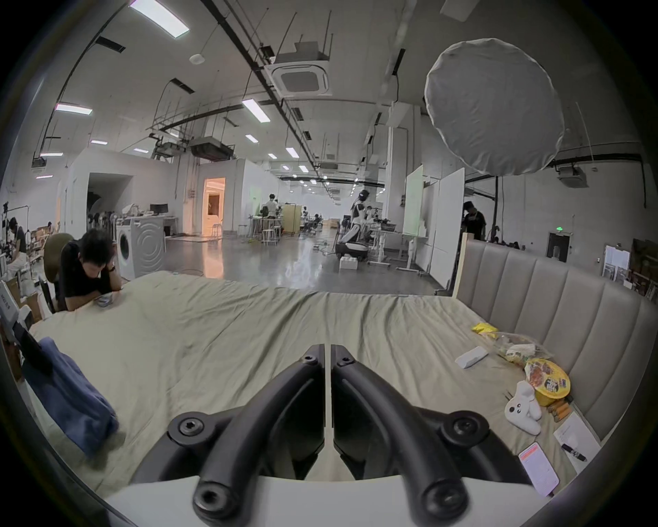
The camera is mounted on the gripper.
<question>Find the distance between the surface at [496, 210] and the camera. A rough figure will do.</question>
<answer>1.0 meters</answer>
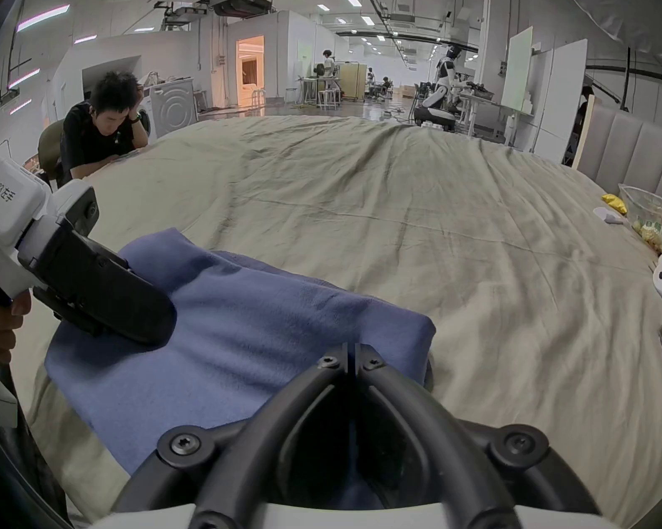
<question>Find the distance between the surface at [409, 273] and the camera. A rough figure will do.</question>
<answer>0.2 meters</answer>
